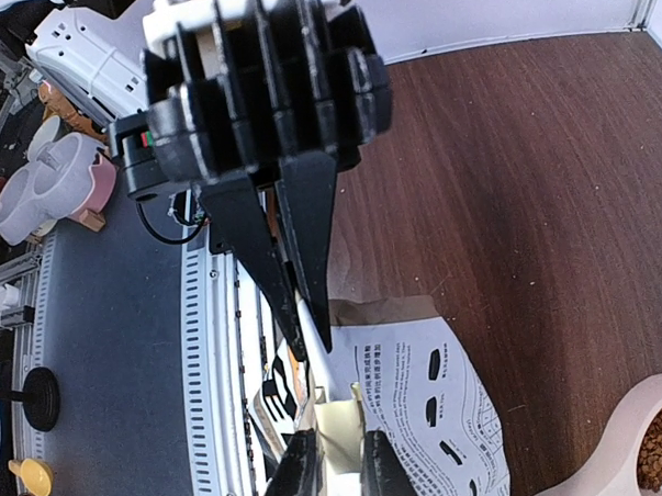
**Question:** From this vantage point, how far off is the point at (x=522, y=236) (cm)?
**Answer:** Roughly 37.3 centimetres.

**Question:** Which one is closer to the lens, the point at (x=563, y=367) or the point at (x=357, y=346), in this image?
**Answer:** The point at (x=357, y=346).

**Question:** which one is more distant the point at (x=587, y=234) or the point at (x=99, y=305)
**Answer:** The point at (x=99, y=305).

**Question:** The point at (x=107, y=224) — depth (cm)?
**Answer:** Roughly 55.0 centimetres.

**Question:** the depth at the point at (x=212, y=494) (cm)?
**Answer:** Roughly 35.5 centimetres.

